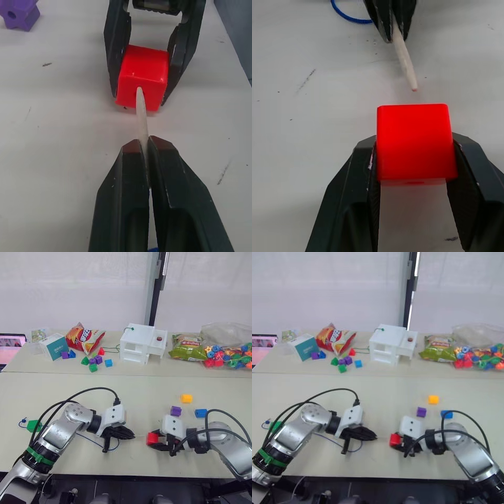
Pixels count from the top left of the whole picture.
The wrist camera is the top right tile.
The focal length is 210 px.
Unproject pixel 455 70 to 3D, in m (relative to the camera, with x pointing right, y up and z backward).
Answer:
(0.048, 0.035, -0.126)

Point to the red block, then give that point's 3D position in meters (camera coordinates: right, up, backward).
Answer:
[415, 139], at (0.014, -0.005, -0.076)

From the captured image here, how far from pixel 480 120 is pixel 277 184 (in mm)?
112

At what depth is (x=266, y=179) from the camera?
104 millimetres

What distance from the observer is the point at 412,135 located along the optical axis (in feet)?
0.251

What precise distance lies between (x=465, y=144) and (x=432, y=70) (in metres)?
0.066

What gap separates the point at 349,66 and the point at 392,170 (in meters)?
0.082

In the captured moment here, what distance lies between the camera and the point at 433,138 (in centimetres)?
7.5

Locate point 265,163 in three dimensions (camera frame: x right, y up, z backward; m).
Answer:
(-0.057, -0.019, -0.107)

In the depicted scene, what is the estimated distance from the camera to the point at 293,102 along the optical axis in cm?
12.1

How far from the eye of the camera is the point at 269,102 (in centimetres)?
12.1

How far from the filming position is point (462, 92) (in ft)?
0.393

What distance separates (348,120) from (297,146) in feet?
0.097

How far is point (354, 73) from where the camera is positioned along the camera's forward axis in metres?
0.128

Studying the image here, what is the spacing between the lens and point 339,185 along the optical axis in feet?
0.217

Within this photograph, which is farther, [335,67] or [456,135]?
[335,67]

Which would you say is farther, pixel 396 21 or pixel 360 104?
pixel 360 104

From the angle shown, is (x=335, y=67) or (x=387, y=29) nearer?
(x=387, y=29)
